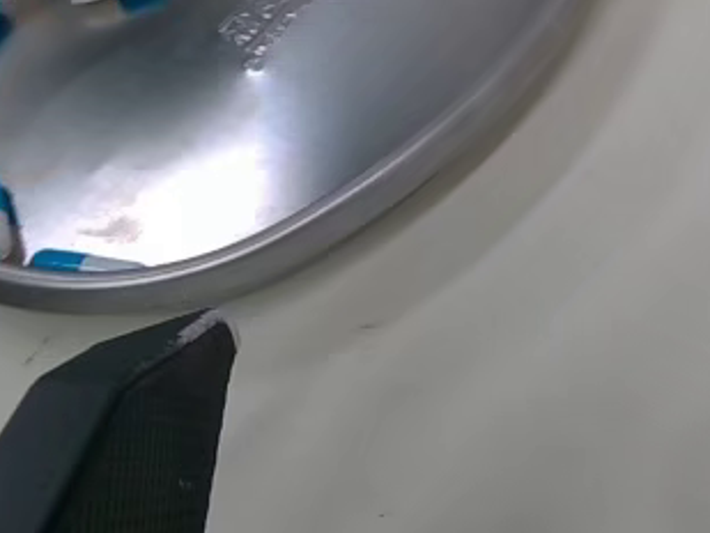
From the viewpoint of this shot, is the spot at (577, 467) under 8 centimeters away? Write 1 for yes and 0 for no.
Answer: 0
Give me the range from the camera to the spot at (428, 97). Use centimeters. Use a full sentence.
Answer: Measured from the camera, the spot at (428, 97) is 18.4 centimeters away.
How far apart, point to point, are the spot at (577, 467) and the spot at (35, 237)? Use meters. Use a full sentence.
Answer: The vector from the spot at (577, 467) to the spot at (35, 237) has a length of 0.112 meters.
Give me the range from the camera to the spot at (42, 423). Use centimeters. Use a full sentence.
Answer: The depth of the spot at (42, 423) is 7.1 centimeters.
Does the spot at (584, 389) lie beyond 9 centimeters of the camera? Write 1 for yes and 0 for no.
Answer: 1
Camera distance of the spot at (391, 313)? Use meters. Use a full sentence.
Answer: The z-distance from the camera to the spot at (391, 313) is 0.165 meters.
